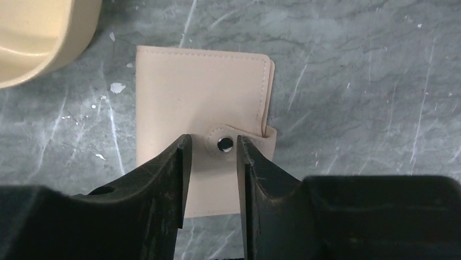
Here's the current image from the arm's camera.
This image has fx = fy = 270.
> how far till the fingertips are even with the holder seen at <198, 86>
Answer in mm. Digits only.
32
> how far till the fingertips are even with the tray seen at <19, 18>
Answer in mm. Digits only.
43
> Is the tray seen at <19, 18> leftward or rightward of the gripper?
left
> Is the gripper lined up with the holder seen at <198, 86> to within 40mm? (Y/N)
Y
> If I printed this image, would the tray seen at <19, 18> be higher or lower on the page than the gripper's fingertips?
higher
